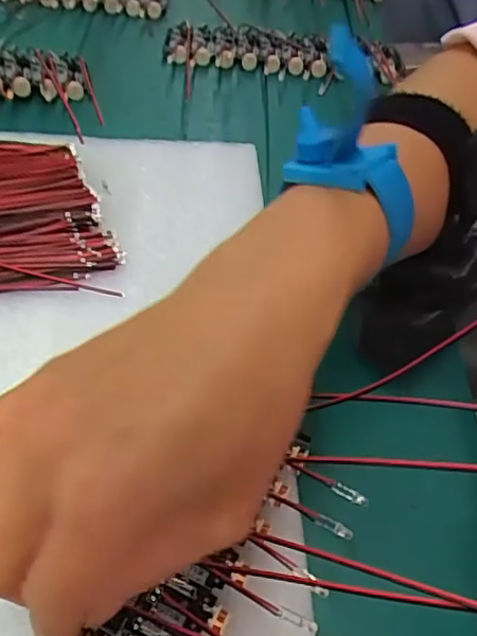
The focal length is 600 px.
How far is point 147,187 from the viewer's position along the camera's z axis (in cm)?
31.6

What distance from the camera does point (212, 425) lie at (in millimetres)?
139

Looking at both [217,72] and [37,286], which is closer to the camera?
[37,286]

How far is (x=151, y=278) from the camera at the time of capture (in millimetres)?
279

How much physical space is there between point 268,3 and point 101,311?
363 millimetres

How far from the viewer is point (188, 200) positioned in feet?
1.033

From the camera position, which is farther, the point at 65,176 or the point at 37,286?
the point at 65,176

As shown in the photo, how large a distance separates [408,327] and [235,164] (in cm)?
14.1

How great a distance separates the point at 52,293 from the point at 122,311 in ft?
0.104

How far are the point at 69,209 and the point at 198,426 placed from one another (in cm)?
17.9

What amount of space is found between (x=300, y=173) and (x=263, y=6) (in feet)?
1.225

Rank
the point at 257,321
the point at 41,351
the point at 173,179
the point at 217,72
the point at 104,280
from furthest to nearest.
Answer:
the point at 217,72 → the point at 173,179 → the point at 104,280 → the point at 41,351 → the point at 257,321

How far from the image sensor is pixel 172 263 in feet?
0.939

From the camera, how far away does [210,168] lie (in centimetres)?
33.1

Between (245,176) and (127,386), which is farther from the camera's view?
(245,176)

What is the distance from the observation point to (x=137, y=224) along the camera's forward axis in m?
0.299

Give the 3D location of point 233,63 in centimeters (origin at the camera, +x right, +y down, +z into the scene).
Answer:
(-0.4, -17.1, 42.2)

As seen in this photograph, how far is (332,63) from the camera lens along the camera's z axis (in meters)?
0.435

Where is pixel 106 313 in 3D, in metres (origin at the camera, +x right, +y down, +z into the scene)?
(-0.057, -0.002, 0.261)

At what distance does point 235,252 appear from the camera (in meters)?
0.179

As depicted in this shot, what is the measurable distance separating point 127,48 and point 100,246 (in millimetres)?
214

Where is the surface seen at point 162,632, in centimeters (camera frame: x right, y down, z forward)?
(-2.3, 9.6, 17.6)

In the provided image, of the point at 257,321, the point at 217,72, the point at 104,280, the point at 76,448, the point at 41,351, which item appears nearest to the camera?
the point at 76,448
